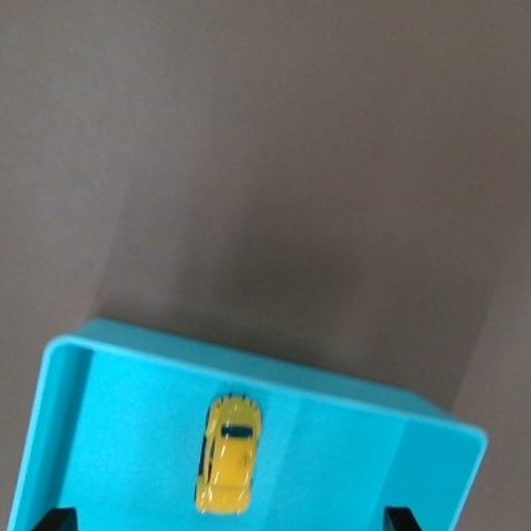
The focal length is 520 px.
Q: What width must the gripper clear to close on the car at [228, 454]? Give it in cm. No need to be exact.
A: 4
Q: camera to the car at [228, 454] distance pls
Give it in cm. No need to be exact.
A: 41
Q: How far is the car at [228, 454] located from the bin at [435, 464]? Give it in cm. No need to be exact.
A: 17
